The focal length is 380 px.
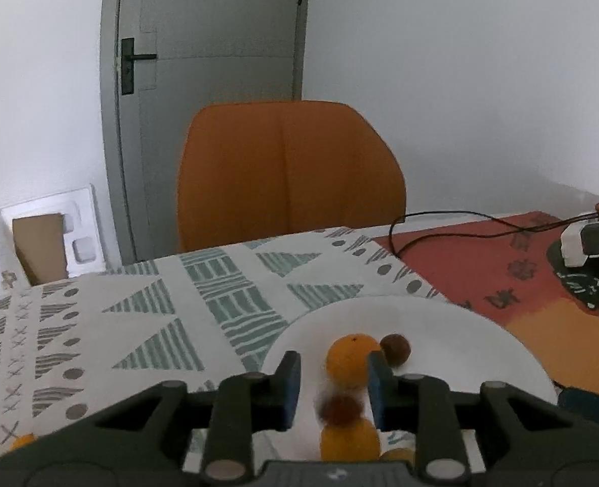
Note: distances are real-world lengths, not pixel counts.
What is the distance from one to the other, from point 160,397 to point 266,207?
0.641 metres

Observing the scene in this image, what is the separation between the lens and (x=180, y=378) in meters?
0.265

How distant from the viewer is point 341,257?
446 millimetres

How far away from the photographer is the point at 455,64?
85.7 centimetres

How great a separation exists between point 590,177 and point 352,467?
803 mm

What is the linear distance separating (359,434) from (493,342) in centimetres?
14.6

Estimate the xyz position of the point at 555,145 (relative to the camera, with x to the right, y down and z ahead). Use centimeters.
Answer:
(54.2, -22.5, 65.2)

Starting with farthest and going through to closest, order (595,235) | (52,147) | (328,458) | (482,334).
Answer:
(52,147) > (595,235) > (482,334) > (328,458)

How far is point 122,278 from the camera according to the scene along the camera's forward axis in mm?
393

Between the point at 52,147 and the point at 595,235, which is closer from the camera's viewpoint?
the point at 595,235

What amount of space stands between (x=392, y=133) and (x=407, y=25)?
1.194 feet

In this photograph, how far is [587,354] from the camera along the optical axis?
0.951 feet

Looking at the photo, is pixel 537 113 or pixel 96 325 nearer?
pixel 96 325

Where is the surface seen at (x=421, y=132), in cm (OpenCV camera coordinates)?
(35.1, -33.2, 103.3)

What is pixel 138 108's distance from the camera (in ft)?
4.480

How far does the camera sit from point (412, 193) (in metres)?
1.121

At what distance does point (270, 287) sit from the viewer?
38.0 centimetres

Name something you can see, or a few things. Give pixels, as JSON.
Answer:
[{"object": "blurred dark red fruit", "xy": [340, 409]}]
